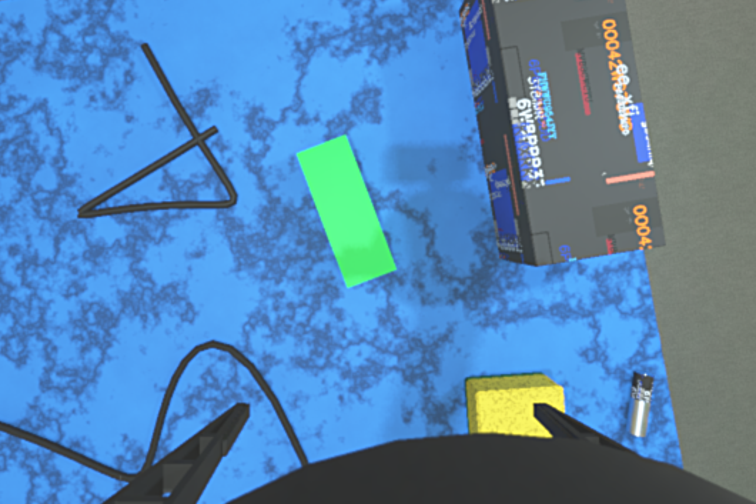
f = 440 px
The approach depth from the fingertips to the box located at 559,106 is about 15.9 centimetres.
The approach depth from the fingertips to the block located at 345,212 is about 19.7 centimetres.
The approach depth from the fingertips to the battery located at 639,403 is about 22.4 centimetres.
The approach depth from the fingertips to the spot at 129,403 is about 22.9 centimetres.
The approach depth from the fingertips to the spot at 481,7 is about 17.9 centimetres.
The approach depth from the fingertips to the spot at 47,333 is about 22.7 centimetres.
Measured in the wrist cam image, the box located at 559,106's vertical distance from the end effector's aim line is 14.3 centimetres up.
